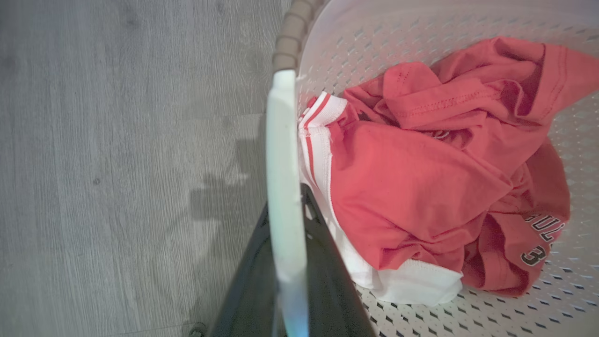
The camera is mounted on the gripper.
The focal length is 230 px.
In the depth comparison of the spot at pixel (195, 179) and the spot at pixel (493, 269), the closer one is the spot at pixel (493, 269).
The camera sees the spot at pixel (59, 165) at a depth of 32.7 centimeters.
The straight-line distance between the spot at pixel (487, 117) and the spot at pixel (195, 179) is 35.6 centimeters.
